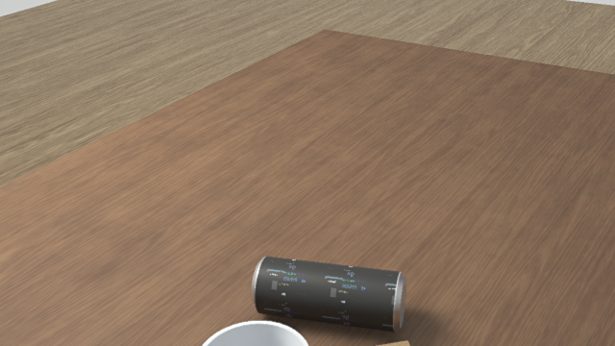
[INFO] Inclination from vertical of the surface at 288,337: 11°
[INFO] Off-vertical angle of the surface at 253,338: 10°
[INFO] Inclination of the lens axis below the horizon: 28°
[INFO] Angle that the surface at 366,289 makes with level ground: 36°
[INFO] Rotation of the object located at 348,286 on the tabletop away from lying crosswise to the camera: 15°
